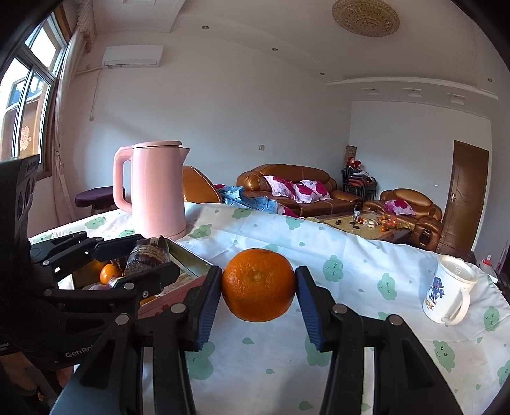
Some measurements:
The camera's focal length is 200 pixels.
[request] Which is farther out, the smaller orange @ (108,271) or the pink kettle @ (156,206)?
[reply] the pink kettle
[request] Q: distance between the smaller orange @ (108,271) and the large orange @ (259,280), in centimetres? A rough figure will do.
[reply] roughly 27 cm
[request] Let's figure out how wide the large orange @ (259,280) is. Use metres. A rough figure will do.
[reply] roughly 0.04 m
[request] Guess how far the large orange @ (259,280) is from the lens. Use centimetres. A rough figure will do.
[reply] roughly 10 cm
